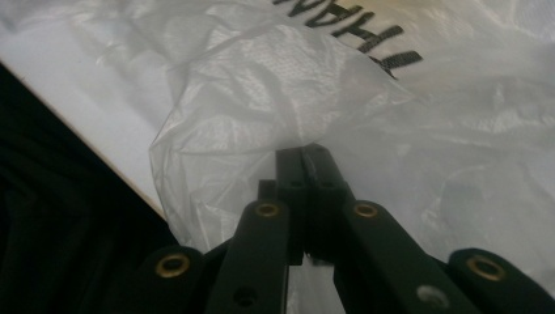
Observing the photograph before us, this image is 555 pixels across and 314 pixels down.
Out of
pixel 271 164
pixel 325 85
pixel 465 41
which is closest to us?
pixel 271 164

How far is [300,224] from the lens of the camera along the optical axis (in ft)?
0.265

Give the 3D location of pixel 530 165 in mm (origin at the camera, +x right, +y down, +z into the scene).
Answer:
(108, 4, 120)

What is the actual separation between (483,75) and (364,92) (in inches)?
2.78

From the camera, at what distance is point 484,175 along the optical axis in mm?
120

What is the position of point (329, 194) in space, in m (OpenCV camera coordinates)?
(0.014, 0.010, 0.077)

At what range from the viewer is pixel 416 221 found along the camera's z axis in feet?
0.359

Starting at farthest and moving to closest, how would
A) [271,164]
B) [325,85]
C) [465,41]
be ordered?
[465,41] > [325,85] > [271,164]

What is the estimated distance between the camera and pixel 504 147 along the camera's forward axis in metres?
0.125

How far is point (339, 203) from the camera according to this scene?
77 millimetres

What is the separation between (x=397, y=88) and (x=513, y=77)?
0.064 m

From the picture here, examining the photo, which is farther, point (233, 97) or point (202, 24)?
point (202, 24)

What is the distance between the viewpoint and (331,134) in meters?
0.126

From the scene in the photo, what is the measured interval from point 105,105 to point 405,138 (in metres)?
0.165

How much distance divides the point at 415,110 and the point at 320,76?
4.9cm

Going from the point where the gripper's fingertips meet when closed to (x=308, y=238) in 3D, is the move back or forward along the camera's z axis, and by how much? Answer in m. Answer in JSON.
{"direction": "back", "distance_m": 0.029}

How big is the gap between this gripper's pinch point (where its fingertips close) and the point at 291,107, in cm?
3.6

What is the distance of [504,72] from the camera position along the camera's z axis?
0.497ft

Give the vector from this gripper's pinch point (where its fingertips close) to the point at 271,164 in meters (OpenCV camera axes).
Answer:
(-0.011, -0.003, 0.007)

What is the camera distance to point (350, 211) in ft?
0.233

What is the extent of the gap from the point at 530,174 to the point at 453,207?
0.038 metres

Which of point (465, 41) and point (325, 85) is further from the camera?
point (465, 41)

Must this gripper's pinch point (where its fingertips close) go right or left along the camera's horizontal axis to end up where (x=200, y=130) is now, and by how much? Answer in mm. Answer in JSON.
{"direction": "left", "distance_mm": 44}

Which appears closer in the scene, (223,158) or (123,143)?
(223,158)

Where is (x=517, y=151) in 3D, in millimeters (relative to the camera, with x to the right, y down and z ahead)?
(105, -2, 123)

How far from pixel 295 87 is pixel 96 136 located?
0.112m

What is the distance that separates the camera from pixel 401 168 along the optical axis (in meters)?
0.116
